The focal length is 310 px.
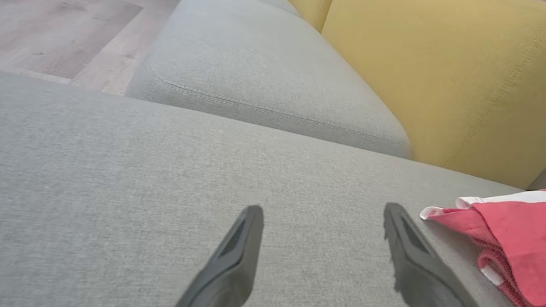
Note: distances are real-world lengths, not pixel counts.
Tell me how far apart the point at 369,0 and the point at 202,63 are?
79.8cm

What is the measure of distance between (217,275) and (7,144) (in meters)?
0.243

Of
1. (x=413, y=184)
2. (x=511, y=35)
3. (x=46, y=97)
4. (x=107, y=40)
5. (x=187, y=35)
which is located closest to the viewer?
(x=46, y=97)

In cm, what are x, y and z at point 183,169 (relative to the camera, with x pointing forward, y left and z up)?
(26.4, 7.2, -1.4)

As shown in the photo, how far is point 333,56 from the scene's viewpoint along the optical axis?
954mm

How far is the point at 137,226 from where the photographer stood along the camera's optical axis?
0.201 m

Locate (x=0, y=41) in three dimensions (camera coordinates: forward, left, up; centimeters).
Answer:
(118.7, 92.4, 37.8)

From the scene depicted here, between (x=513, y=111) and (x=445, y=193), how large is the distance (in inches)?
12.73

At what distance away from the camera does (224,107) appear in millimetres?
529

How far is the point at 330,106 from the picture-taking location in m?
0.602

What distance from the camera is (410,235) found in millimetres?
84

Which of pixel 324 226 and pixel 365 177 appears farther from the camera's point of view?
pixel 365 177

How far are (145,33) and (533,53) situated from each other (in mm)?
1703

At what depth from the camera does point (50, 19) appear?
1495 millimetres

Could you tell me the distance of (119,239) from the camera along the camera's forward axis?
190 millimetres

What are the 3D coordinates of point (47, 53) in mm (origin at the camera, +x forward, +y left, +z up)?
(1220, 788, 348)

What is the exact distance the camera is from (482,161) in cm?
59.7

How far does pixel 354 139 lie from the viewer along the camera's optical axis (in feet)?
1.968

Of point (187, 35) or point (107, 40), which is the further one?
point (107, 40)

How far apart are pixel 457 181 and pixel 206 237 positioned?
388 mm

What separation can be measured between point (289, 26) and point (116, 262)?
1069 mm

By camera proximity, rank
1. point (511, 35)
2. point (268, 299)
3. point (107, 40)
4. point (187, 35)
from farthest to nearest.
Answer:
point (107, 40), point (187, 35), point (511, 35), point (268, 299)

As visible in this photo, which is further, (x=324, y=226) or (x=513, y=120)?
(x=513, y=120)
